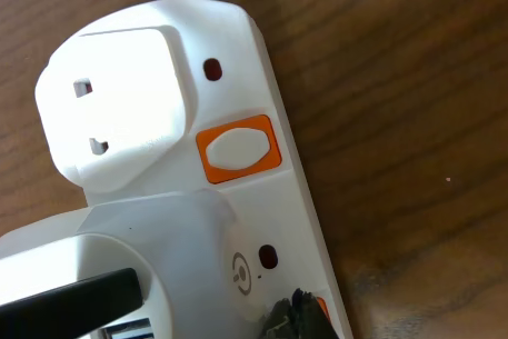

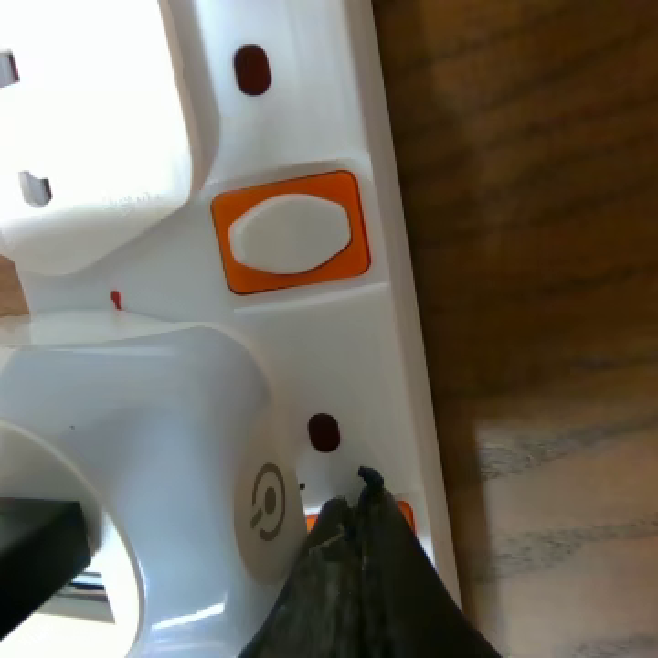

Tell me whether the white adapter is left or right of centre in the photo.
left
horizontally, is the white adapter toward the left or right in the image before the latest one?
left
